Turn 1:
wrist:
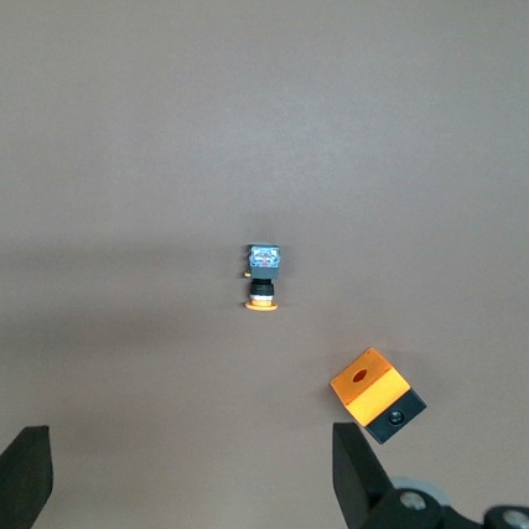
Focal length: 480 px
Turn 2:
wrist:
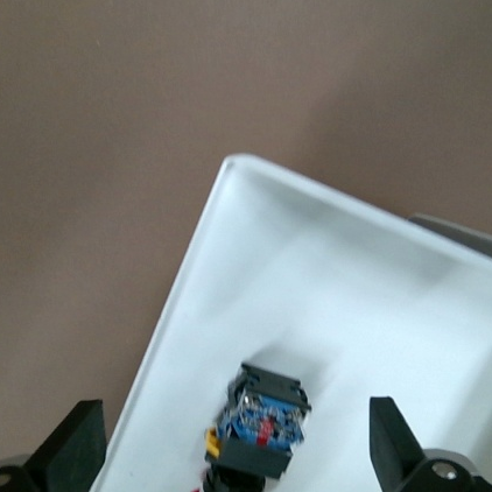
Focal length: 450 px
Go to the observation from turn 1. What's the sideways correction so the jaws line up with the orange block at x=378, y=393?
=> right by 190 millimeters
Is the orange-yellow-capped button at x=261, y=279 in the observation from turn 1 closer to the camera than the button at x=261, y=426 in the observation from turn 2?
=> no
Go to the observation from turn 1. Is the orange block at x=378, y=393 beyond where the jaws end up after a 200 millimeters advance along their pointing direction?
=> yes
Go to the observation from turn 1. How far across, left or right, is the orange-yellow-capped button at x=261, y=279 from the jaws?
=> right by 61 millimeters
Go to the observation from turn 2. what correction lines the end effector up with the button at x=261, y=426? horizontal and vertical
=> right by 9 millimeters, down by 25 millimeters
